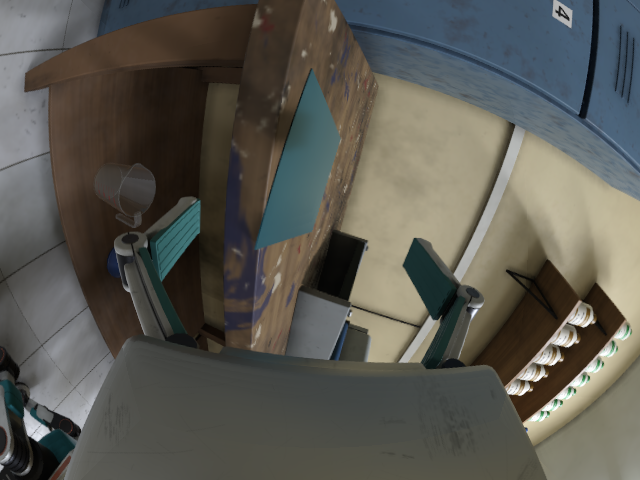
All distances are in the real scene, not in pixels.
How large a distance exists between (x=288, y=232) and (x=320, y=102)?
0.445 feet

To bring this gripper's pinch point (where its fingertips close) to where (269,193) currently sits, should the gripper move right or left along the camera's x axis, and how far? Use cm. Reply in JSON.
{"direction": "left", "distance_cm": 3.0}

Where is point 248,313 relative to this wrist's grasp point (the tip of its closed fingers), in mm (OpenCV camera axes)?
(-63, 77, 77)

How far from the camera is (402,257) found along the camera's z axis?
0.893 metres

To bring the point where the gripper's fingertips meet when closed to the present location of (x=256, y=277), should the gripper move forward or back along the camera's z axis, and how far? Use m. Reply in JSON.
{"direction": "forward", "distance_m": 0.054}

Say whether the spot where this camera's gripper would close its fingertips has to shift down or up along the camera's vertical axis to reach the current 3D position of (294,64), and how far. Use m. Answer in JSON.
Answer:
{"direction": "up", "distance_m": 0.113}

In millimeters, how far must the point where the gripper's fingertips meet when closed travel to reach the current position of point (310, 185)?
141

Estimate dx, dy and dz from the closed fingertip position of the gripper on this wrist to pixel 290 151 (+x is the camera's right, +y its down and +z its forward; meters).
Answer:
(-0.015, -0.066, 0.029)

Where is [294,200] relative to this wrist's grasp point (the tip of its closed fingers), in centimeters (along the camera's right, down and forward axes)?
(-1.7, -3.5, 8.6)

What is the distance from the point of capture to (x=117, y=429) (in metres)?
0.027

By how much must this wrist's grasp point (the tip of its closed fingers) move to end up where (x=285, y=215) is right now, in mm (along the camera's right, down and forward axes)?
(-24, -19, 74)

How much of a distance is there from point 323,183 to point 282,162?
179mm

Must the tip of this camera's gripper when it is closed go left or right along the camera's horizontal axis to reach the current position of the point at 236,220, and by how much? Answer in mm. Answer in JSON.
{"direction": "left", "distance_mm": 59}

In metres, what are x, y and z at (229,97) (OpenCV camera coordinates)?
(-0.321, -0.506, 0.809)

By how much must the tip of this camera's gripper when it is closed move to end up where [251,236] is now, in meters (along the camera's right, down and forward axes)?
(-0.047, 0.001, 0.036)

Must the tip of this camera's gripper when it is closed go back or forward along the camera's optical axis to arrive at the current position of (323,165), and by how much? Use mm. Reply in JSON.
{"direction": "forward", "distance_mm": 159}

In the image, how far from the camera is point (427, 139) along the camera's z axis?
27.88 inches

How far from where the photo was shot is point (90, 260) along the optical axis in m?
0.536

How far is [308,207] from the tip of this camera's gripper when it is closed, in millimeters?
159

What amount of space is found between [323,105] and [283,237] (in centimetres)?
13.9
